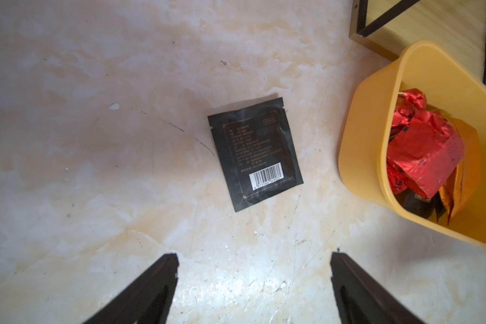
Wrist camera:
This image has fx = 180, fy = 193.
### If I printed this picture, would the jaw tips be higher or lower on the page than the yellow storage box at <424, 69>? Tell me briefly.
The jaw tips are lower in the picture.

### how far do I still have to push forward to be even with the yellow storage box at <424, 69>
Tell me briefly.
Still 0.15 metres.

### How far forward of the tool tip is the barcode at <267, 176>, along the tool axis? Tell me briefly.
Roughly 0.09 metres.

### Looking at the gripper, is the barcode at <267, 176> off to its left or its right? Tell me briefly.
Right, judging by the image.

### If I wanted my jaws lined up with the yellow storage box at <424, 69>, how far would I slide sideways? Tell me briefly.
I'd say 0.19 metres right.

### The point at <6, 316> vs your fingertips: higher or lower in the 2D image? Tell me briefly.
In the 2D image, the point at <6, 316> appears lower than the fingertips.

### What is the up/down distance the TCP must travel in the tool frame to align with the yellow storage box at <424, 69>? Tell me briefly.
Go 0.08 metres up.

